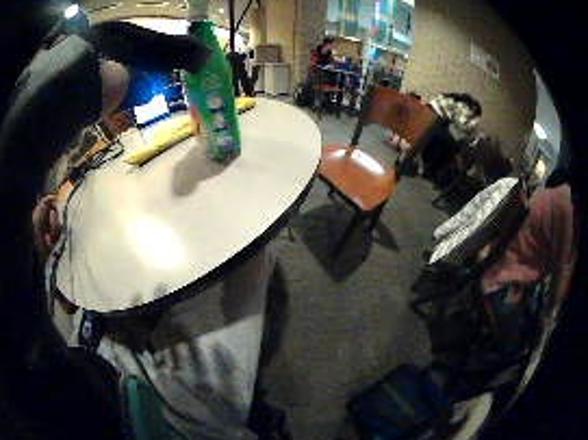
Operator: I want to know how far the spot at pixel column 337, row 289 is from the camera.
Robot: 82.9 centimeters
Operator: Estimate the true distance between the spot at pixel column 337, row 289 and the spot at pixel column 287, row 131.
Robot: 79.8 centimeters
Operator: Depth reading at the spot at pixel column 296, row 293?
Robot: 80.2 centimeters
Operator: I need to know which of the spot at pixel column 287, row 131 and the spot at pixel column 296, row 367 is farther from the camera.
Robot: The spot at pixel column 296, row 367
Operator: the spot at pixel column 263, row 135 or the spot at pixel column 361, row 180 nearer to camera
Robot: The spot at pixel column 263, row 135
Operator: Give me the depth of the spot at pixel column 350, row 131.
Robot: 202.5 centimeters
